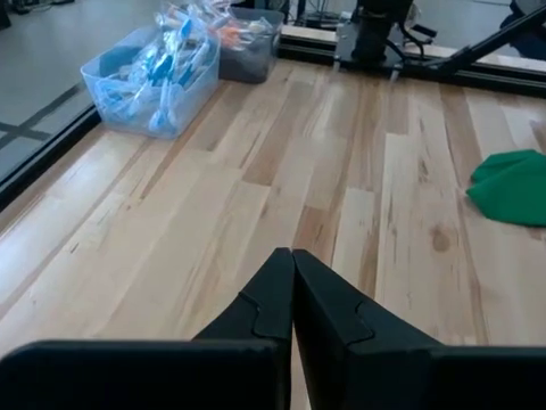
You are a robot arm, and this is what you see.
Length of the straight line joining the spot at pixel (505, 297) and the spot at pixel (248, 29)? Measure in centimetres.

53.7

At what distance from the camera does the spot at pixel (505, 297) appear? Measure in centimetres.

35.9

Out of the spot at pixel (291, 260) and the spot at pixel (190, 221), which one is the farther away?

spot at pixel (190, 221)

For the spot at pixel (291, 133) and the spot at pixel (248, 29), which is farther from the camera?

spot at pixel (248, 29)

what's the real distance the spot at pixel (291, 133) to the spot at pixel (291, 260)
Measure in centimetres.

45.7

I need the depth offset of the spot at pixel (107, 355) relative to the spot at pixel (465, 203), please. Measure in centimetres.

-41.9

